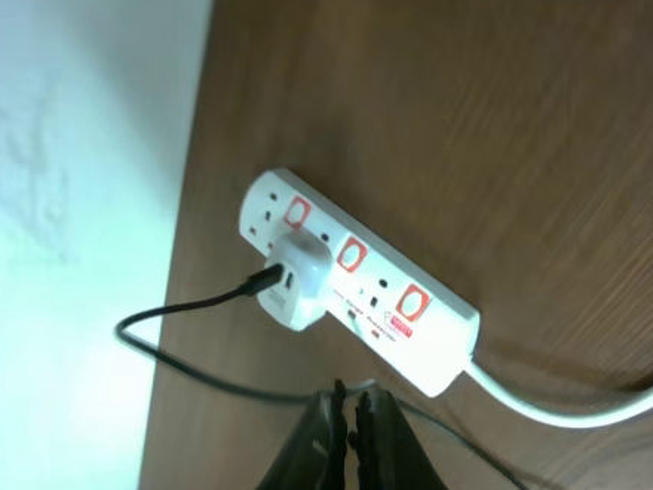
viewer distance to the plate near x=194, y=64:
Can't see any plate.
depth at the socket near x=377, y=291:
33 cm.
depth of the white adapter near x=296, y=279:
33 cm.
